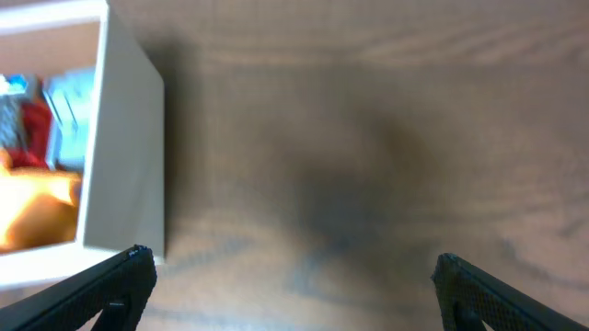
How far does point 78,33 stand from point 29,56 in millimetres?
54

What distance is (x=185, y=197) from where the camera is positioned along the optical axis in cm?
26.9

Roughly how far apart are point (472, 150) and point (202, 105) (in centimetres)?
26.4

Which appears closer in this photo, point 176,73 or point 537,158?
point 537,158

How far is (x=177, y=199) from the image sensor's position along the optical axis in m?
0.268

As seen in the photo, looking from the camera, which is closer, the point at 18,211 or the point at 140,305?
the point at 140,305

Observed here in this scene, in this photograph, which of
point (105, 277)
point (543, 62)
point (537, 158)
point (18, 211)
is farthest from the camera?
point (543, 62)

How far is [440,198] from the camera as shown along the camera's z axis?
10.19 inches

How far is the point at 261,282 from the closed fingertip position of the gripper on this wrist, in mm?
159

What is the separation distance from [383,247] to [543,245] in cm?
13.0

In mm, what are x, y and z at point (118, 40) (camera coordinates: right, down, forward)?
(-133, -95, 227)

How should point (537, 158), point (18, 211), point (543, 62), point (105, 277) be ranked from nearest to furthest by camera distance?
point (105, 277) → point (18, 211) → point (537, 158) → point (543, 62)

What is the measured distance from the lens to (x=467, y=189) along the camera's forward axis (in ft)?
0.855

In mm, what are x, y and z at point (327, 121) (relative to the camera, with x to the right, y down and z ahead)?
(34, -41, 291)

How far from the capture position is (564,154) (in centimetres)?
26.9

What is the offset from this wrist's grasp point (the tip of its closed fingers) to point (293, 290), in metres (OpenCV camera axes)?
(0.001, 0.065, 0.142)

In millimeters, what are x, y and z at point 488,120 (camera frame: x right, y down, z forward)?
(188, -42, 284)

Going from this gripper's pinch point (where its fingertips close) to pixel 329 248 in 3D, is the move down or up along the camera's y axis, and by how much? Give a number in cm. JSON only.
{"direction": "down", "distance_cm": 3.5}

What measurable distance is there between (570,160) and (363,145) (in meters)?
0.185

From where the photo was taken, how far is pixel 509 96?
0.294 metres

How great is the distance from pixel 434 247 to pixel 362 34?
0.232m

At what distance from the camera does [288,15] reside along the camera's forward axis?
345 millimetres

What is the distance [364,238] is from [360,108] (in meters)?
0.125

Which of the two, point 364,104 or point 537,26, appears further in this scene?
point 537,26

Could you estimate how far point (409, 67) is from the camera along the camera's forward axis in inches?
12.23

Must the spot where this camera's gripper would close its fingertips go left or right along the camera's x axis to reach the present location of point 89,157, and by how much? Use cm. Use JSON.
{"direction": "left", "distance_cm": 11.9}

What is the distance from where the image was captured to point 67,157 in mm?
218
